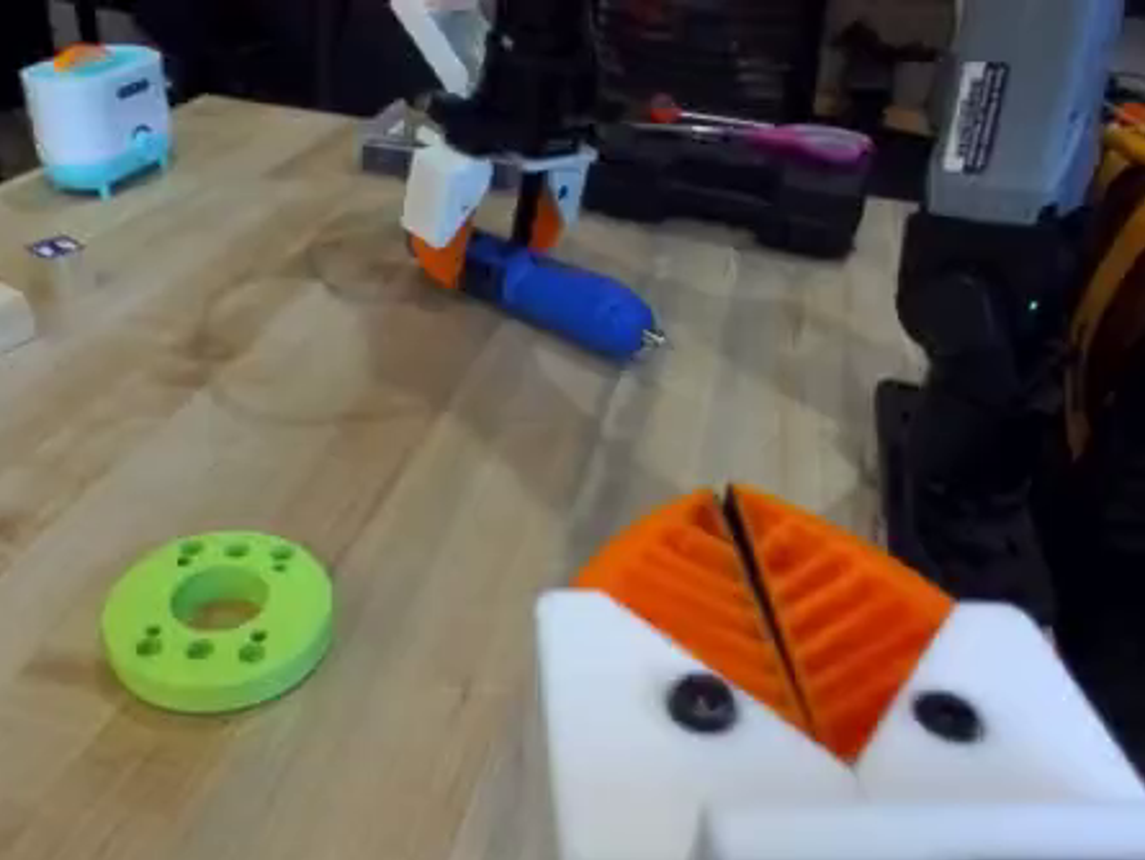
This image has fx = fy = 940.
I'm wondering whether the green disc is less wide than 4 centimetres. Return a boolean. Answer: False
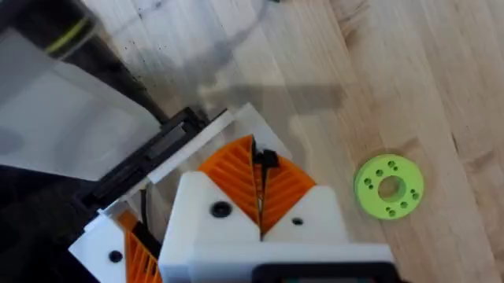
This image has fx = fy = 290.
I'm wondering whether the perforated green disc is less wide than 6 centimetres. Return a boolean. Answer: False
